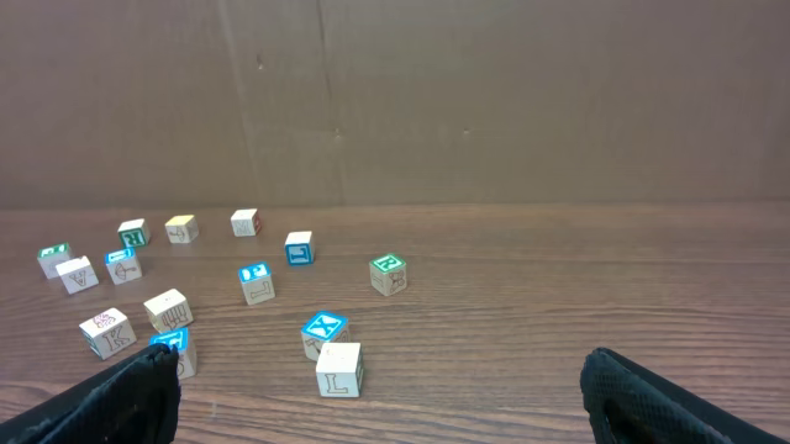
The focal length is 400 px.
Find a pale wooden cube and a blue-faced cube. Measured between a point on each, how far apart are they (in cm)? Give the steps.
Pale wooden cube: at (108, 332), depth ≈ 35.9 cm
Blue-faced cube: at (325, 328), depth ≈ 33.7 cm
Gap in the image plane ≈ 20.1 cm
Depth gap = 35.9 - 33.7 = 2.2 cm
Distance = √(gap in the image plane² + depth gap²) = √(20.1² + 2.2²) = 20.2 cm
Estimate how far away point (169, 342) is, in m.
0.333
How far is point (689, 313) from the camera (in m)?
0.366
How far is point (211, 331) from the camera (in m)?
0.391
